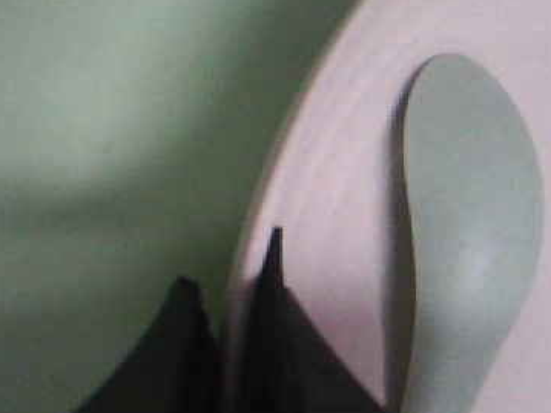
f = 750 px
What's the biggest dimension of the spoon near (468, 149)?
8.2 cm.

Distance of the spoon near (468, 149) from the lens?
17.3 cm.

